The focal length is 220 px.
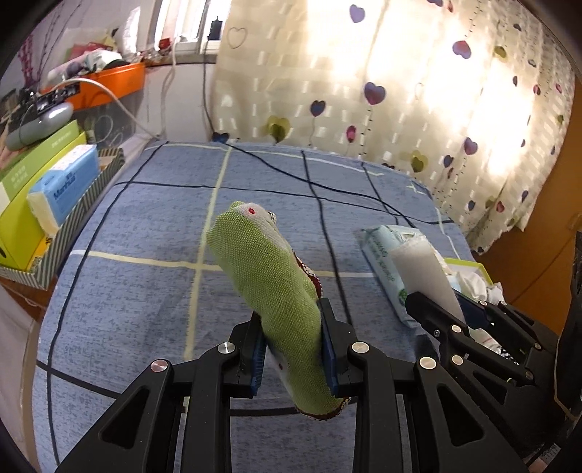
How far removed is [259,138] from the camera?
0.503 meters

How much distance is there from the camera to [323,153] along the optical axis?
51.9 centimetres

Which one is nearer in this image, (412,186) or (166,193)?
(166,193)

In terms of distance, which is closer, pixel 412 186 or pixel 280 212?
pixel 280 212

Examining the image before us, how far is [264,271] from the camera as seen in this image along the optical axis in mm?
86

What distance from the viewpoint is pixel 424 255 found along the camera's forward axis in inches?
5.42

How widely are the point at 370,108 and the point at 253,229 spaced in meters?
0.607

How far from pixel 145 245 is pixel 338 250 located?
0.257 metres

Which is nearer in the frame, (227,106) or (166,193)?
(166,193)

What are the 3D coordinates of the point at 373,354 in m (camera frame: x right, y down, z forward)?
(0.031, 0.039, 0.072)

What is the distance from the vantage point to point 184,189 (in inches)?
12.57

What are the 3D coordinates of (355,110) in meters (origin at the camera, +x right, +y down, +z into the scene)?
(0.165, -0.349, 0.477)

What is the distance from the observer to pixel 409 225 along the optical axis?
0.416 meters

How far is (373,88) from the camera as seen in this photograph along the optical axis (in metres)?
0.454

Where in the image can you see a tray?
(66, 233)

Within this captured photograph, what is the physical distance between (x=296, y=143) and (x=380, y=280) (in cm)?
40.2

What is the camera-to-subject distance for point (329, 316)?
3.89 inches

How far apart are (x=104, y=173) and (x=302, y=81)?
1.459 ft
